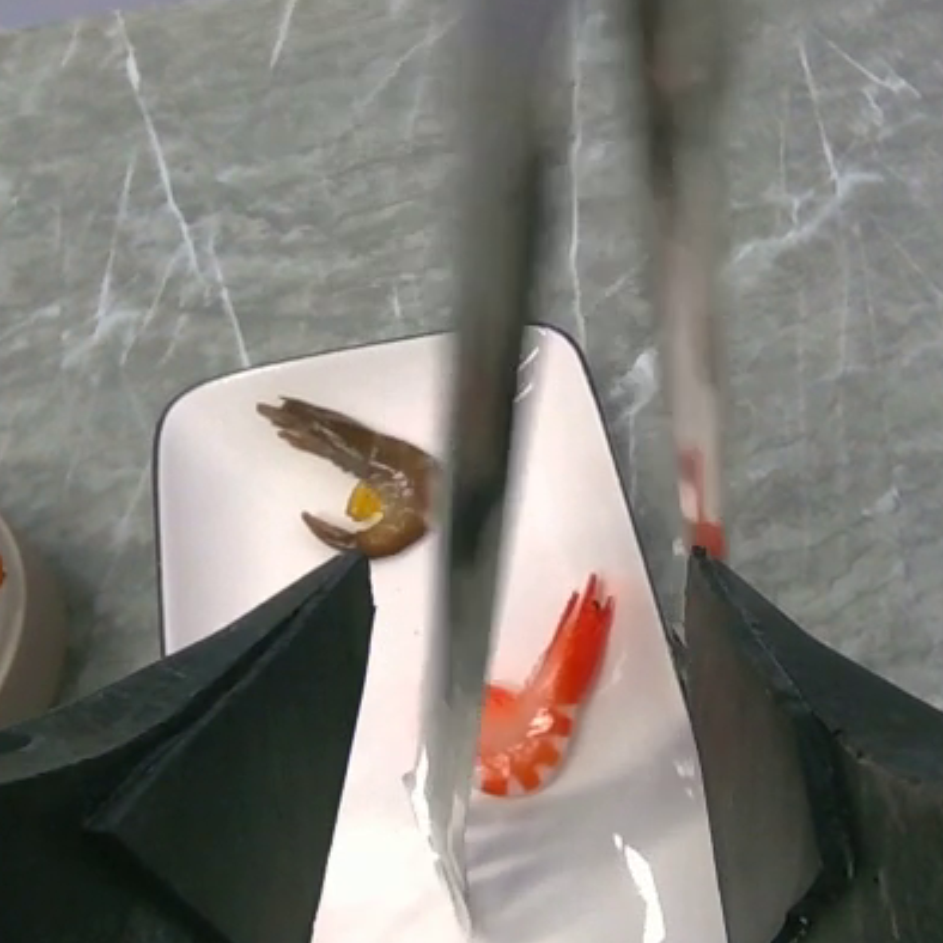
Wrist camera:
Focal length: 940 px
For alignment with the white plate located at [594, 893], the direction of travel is right.
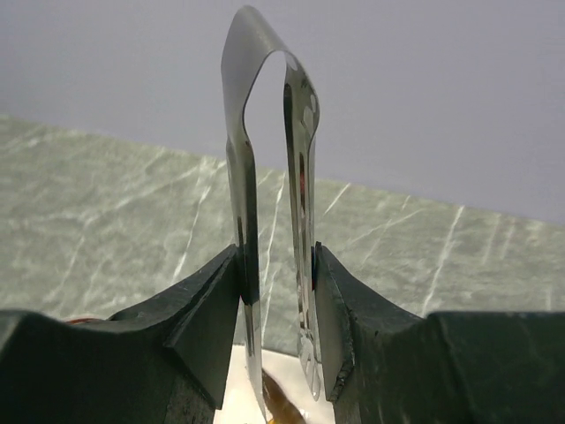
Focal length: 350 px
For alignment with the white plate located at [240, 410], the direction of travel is left.
